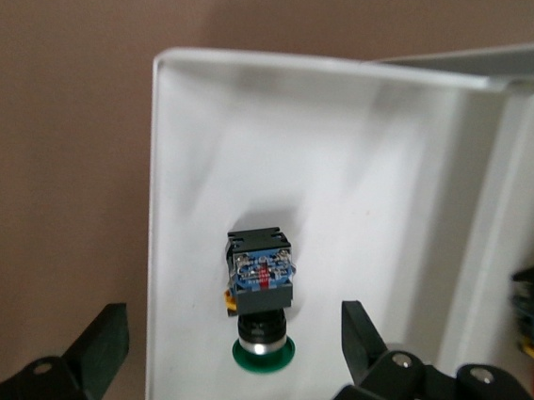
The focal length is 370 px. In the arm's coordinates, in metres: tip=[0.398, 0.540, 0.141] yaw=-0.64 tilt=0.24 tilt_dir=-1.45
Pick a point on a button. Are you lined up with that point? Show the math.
Button: at (262, 300)
Where the gripper would land: (227, 270)
Gap right in the image ≈ 0.017 m
Gap up in the image ≈ -0.012 m
Image right, in the arm's axes = (cos(yaw), sin(yaw)) = (cos(-0.64), sin(-0.64)) = (0.802, -0.597)
Image up, in the arm's axes = (-sin(yaw), cos(yaw)) = (0.597, 0.802)
Move = gap right × image right + gap up × image up = 0.017 × (0.802, -0.597) + (-0.012) × (0.597, 0.802) = (0.006, -0.020) m
Goal = tip + move = (0.398, 0.540) + (0.006, -0.020) = (0.404, 0.520) m
Length of the move = √(0.006² + (-0.020)²) = 0.021 m
Lined up (within 0.02 m)? 0.021 ≥ 0.02, so no
